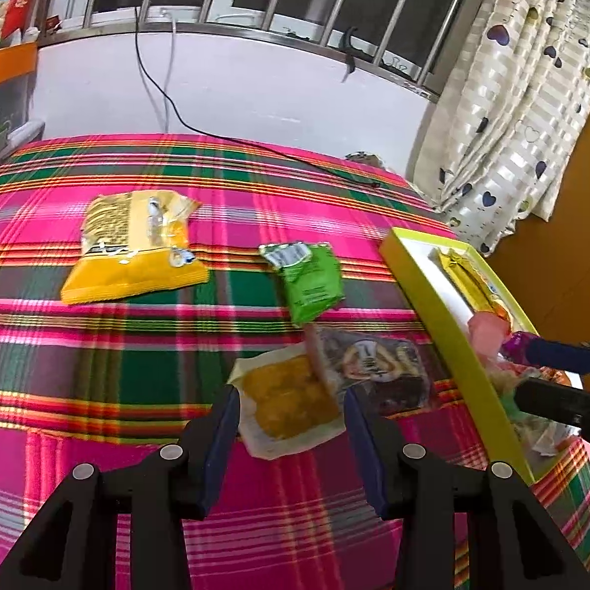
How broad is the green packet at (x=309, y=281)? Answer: 1.8 in
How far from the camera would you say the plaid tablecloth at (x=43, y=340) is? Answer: 6.0 in
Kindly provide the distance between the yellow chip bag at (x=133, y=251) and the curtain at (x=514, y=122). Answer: 36.3 in
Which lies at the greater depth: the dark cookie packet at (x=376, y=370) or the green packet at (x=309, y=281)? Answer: the green packet
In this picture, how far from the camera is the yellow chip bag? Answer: 6.8 in
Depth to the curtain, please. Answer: 20.5 in
